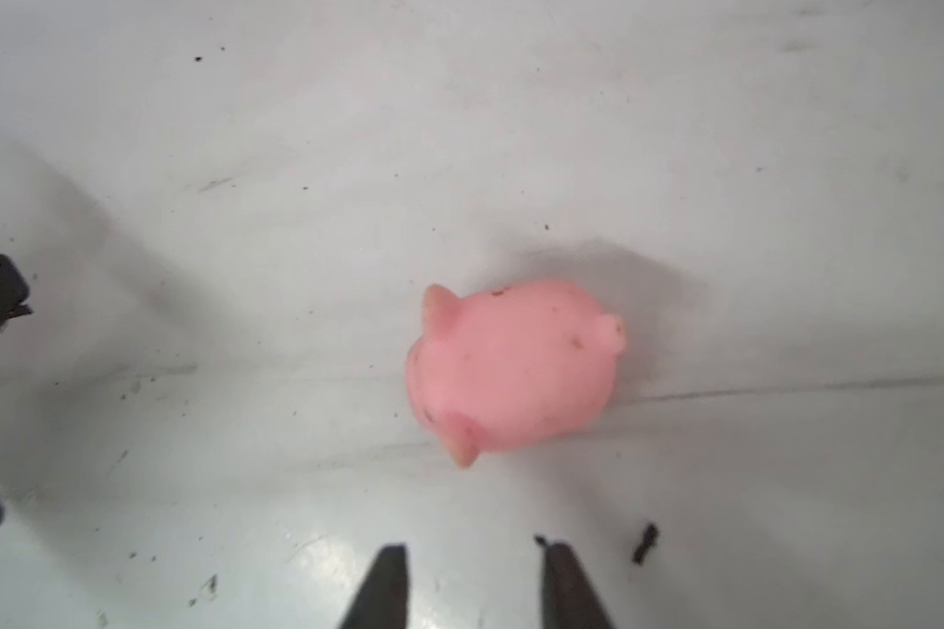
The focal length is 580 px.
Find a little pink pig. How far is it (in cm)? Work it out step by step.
Position in the image: (516, 371)
Edge pixels: (406, 378), (617, 366)
Apparent span = √((617 - 406)² + (378 - 366)²) = 211 px
True span ≈ 4.3 cm
Distance from the camera = focal length × true span / apparent span = 580 × 4.3 / 211 = 11.8 cm
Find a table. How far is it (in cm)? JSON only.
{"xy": [829, 110], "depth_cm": 12.2}
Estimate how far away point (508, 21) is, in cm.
15.3
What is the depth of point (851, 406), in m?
0.111
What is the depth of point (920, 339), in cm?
10.9
